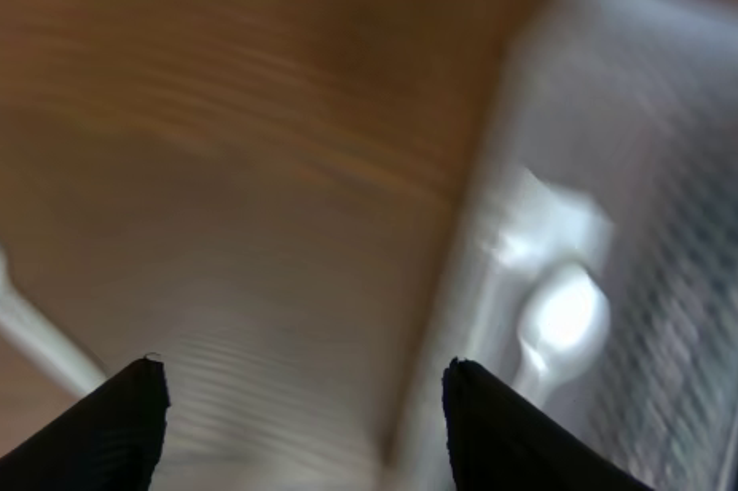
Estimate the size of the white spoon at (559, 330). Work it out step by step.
Actual span ≈ 7.4 cm
Edge pixels: (518, 372), (600, 290)
Span in pixels = √((600 − 518)² + (372 − 290)²) = 116 px
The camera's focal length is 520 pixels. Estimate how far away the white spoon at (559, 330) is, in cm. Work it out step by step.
Distance = focal length × actual span ÷ span in pixels = 520 × 7.4 ÷ 116 = 33.2 cm
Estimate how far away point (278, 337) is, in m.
0.329
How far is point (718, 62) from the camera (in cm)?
33.0
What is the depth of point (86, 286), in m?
0.328
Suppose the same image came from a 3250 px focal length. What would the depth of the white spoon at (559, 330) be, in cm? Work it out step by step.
Distance = focal length × actual span ÷ span in pixels = 3250 × 7.4 ÷ 116 = 207.3 cm
